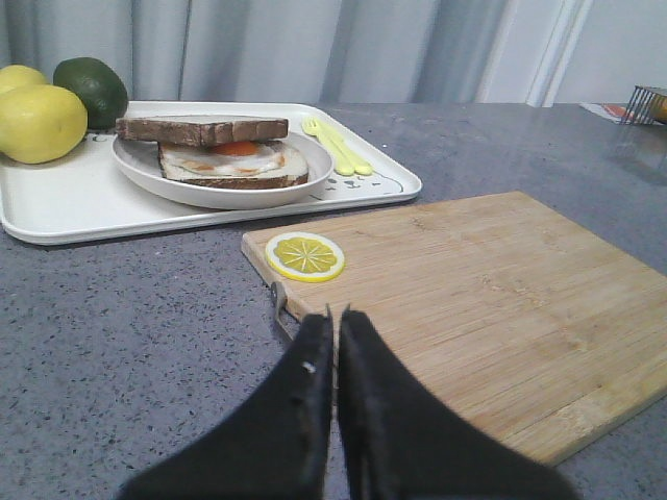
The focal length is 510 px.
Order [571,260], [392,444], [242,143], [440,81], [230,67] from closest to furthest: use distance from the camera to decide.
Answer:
[392,444], [571,260], [242,143], [230,67], [440,81]

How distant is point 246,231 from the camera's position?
1.366 ft

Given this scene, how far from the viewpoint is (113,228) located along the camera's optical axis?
363mm

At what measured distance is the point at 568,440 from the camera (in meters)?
0.27

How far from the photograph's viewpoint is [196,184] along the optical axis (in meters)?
0.42

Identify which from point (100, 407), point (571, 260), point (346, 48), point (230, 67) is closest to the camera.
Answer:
point (100, 407)

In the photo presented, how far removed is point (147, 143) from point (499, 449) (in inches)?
19.03

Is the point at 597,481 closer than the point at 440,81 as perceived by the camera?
Yes

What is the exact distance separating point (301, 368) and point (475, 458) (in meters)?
0.04

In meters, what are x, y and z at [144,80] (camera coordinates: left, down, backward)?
(0.237, -0.182, -0.642)

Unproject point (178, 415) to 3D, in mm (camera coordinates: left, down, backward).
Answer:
(78, 94, -258)

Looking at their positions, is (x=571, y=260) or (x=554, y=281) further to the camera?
(x=571, y=260)

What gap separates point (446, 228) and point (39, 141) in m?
0.35

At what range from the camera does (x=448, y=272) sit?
0.39 metres

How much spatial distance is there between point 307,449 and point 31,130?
1.425 feet

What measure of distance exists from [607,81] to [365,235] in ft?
3.00

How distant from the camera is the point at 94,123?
0.51m

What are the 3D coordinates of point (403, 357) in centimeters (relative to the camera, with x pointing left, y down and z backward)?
(-4.1, 7.7, -30.0)

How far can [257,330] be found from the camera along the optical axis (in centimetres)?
32.0

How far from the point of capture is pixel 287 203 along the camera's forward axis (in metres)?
0.44

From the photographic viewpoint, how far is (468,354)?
31.2cm

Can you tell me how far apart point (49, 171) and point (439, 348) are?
351 mm

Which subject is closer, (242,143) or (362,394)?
(362,394)
